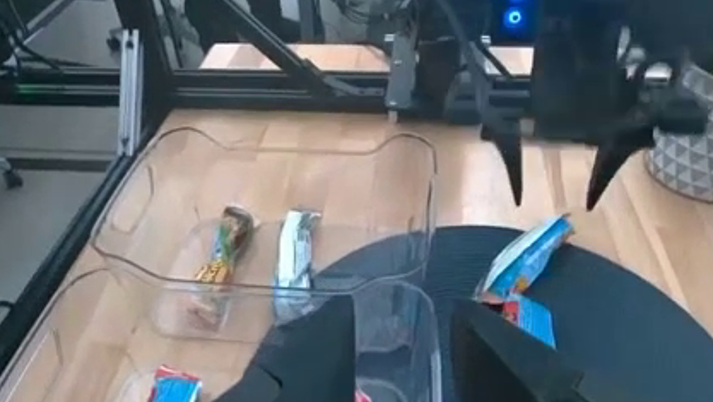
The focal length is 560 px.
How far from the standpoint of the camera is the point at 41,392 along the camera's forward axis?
43.4 cm

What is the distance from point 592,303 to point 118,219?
1.594 feet

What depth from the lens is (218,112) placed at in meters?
0.770

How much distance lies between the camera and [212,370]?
44.3 centimetres

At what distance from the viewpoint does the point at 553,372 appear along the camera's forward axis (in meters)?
0.072

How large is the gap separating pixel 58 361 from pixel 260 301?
0.181 m

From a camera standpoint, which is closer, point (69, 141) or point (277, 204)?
point (277, 204)

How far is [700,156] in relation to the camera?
1.838ft

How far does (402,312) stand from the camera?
0.478 metres

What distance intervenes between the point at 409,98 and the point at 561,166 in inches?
8.10

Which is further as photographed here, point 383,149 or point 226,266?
point 383,149

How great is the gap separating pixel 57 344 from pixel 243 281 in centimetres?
16.9

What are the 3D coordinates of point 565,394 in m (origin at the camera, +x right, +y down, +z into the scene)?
(0.025, 0.024, 0.066)

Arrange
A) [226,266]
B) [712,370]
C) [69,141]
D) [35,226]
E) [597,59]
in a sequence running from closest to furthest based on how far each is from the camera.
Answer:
[597,59], [712,370], [226,266], [35,226], [69,141]

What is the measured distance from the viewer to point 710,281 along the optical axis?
0.501m

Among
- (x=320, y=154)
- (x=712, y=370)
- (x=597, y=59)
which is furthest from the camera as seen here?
(x=320, y=154)

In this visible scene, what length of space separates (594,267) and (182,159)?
0.482 meters

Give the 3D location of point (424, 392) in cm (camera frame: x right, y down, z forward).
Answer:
(5.2, 14.7, 41.6)

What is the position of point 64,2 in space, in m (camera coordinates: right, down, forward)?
(-1.822, -1.231, 3.504)

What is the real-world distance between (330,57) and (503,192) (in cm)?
38.4

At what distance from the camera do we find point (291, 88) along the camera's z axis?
2.525 ft

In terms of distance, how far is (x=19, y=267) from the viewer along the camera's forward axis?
1.711 metres

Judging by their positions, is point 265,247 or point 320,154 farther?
point 320,154
